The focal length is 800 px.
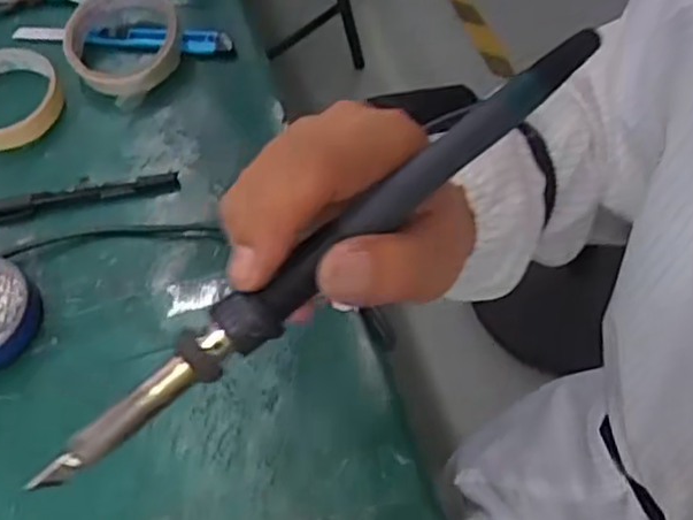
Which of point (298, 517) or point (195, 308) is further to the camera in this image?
point (195, 308)

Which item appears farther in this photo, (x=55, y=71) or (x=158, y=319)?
(x=55, y=71)

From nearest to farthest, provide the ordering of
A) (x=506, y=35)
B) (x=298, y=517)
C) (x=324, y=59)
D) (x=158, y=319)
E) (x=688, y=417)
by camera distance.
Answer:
(x=688, y=417)
(x=298, y=517)
(x=158, y=319)
(x=324, y=59)
(x=506, y=35)

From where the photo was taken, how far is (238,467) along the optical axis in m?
0.456

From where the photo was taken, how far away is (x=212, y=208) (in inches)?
21.06

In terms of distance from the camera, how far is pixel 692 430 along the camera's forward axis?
14.88 inches

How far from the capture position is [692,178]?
13.50 inches

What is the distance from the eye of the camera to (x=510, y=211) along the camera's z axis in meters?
0.354

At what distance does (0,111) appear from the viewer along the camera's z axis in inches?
23.48

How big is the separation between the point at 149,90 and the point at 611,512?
427 millimetres

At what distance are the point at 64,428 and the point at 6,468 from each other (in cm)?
3.9

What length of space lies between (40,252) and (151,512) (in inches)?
7.55

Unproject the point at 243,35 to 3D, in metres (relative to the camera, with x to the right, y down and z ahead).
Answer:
(-0.076, -0.165, 0.589)

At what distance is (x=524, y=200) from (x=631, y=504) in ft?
0.768

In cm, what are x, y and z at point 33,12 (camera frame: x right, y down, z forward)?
(-24.8, -19.7, 63.1)

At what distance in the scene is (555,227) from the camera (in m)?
0.424

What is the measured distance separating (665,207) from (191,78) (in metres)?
0.365

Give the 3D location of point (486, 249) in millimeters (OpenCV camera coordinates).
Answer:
(61, -5, 354)

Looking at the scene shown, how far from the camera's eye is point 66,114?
57.9cm

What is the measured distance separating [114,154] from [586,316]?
1.406 ft

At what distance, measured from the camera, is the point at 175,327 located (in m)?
0.498

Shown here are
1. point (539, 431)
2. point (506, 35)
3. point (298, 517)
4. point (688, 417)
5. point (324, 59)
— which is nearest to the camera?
point (688, 417)

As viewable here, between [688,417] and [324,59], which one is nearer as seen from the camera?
[688,417]
